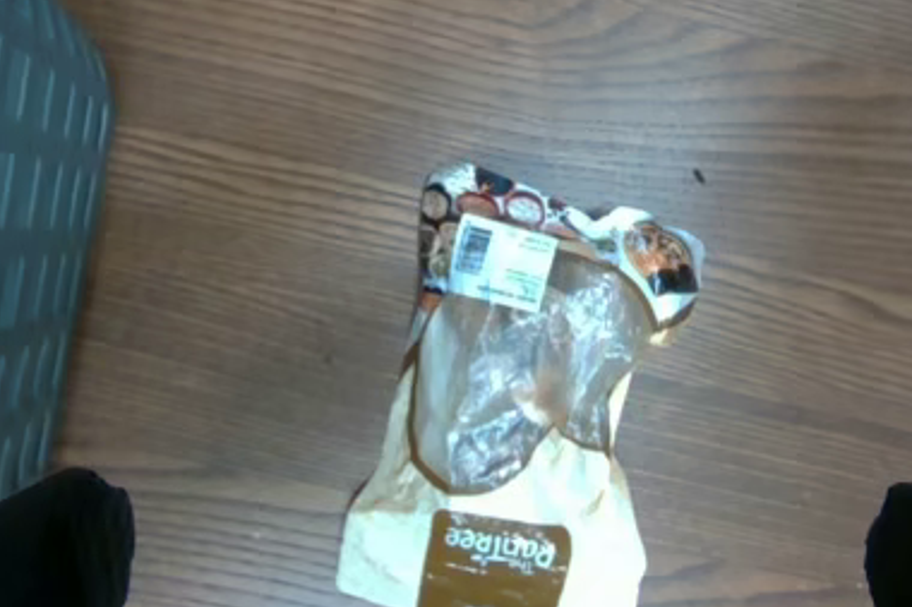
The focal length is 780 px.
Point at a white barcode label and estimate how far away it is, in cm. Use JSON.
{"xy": [502, 255], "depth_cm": 38.0}
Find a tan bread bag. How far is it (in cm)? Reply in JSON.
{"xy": [493, 531], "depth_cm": 37.4}
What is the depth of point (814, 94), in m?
0.425
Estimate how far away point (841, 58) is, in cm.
42.7
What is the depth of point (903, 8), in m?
0.431
